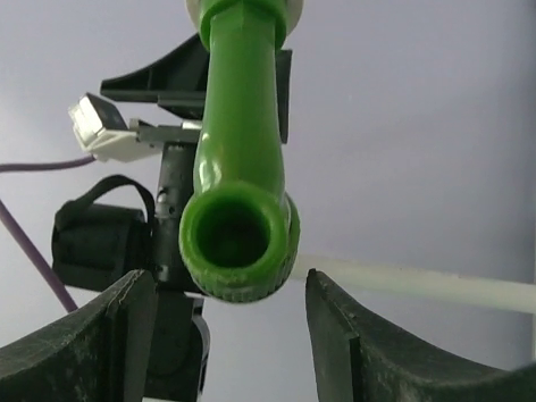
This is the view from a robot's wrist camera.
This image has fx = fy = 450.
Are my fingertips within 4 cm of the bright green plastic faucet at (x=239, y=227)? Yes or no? no
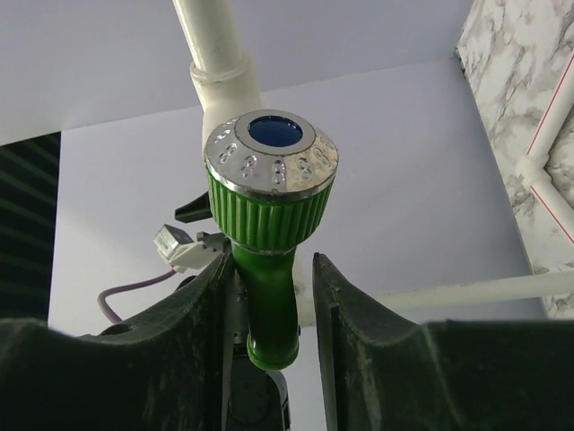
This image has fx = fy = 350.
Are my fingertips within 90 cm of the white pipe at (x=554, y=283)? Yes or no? yes
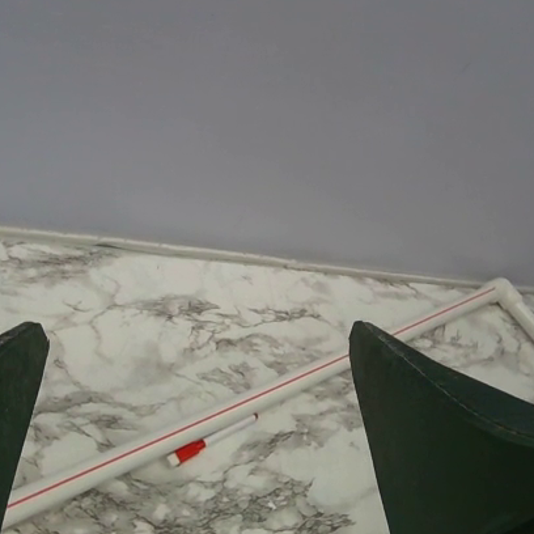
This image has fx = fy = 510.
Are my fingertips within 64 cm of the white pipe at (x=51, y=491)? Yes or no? yes
